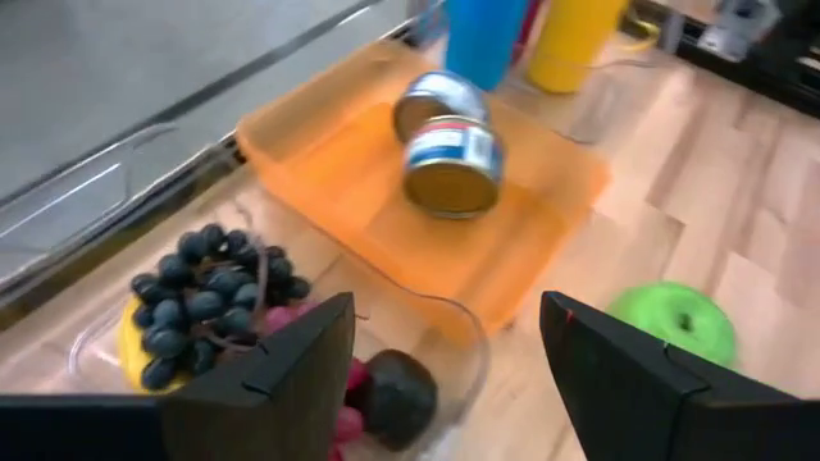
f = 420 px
1. How much should the hand move in the plane normal to the approach direction to point right at the apple located at x=664, y=307? (Unit: centimeters) A rough figure will do. Format: JSON Count right and up as positive.
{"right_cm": 15, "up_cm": -8}
2. what in-plane offset gets the end effector aligned with the red fruit located at x=351, y=434 in the wrist cam view
(Unit: centimeters) A rough figure will do. Format: JSON Use signs: + is right and up.
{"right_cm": -4, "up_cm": -12}
3. how far till the fingertips are even with the apple located at x=664, y=307
(Unit: centimeters) A rough figure will do. Format: JSON
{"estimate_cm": 13}
